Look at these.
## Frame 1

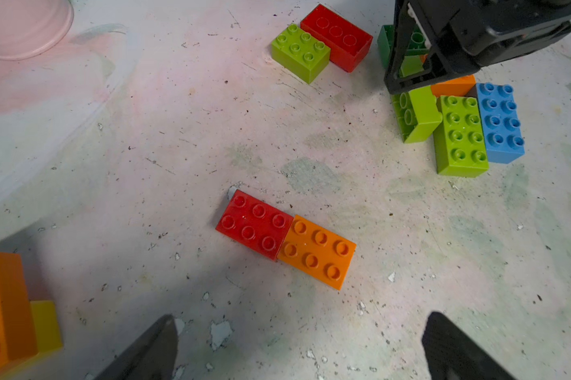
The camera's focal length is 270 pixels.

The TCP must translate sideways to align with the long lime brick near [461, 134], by 128 mm right.
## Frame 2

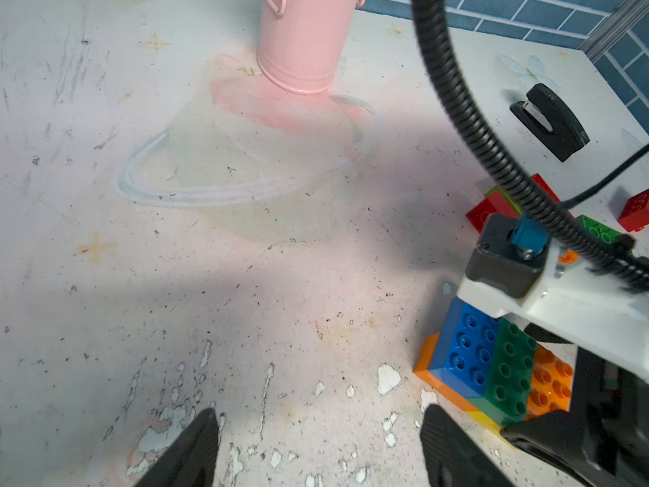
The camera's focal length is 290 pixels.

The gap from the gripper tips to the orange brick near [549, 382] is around 199 mm.
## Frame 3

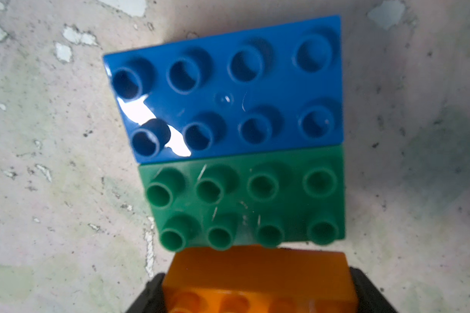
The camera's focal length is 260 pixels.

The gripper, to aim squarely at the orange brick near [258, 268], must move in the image up.
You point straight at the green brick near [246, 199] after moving 2 mm left and 35 mm up.
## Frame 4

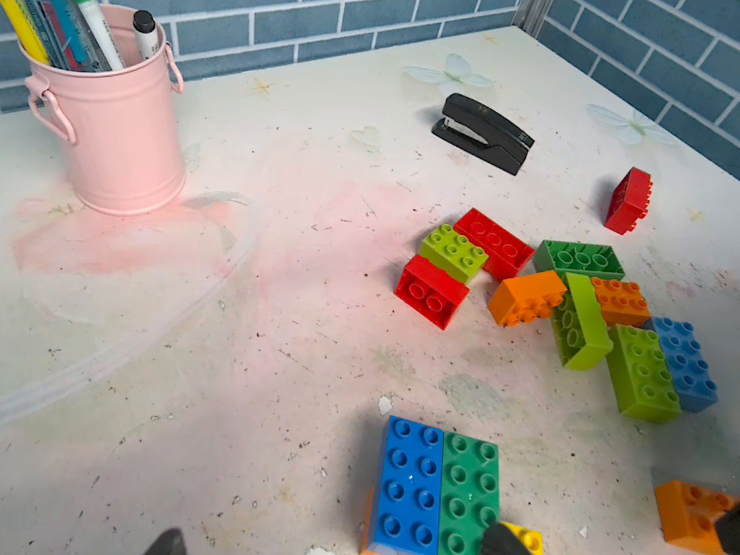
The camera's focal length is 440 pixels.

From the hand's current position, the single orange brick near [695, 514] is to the right.
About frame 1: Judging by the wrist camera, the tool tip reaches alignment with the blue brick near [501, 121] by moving up.
